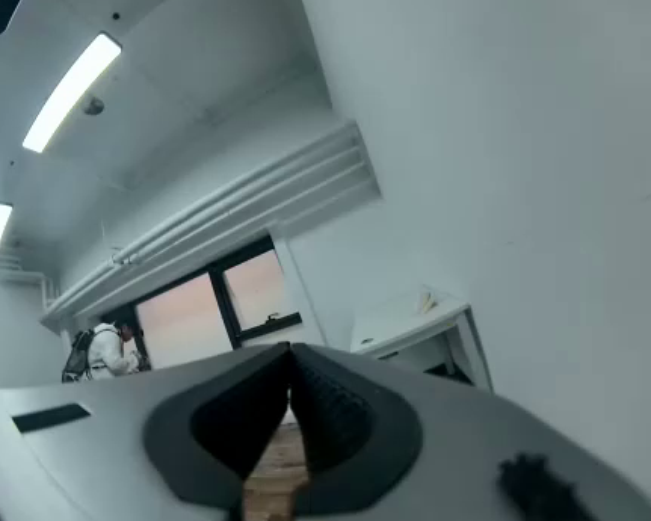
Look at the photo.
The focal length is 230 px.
checking depth order, the surface at (135, 168) or the surface at (194, 233) nearer the camera?
Closer: the surface at (194, 233)
Please tell me the depth of the surface at (186, 40) as seen from the camera.
Depth: 1.29 m.
Tell me the distance between the surface at (266, 224) and the surface at (194, 233).
approx 0.75 m
Let me know the depth of the surface at (189, 101).
The surface at (189, 101) sits about 1.92 m away.
How far into the scene is the surface at (147, 248), counting from the camera?
Looks like 1.91 m.
does the camera sit more than 5 m from the surface at (295, 218)
(Y/N)
N
What's the depth to the surface at (266, 224)?
2.07 m.
